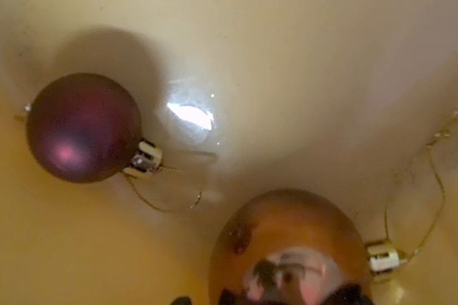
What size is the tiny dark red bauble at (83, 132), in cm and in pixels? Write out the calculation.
Actual size ≈ 3.1 cm
Edges: (83, 73), (83, 182)
Size in the image = 182 - 73 = 109 px
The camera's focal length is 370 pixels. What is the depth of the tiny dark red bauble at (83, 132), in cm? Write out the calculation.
Depth = focal length · actual size / size in the image = 370 · 3.1 / 109 = 10.5 cm
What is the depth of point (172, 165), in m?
0.13
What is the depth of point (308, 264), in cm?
9.4
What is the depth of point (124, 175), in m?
0.13
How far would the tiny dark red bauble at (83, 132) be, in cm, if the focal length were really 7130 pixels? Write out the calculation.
Depth = focal length · actual size / size in the image = 7130 · 3.1 / 109 = 202.8 cm
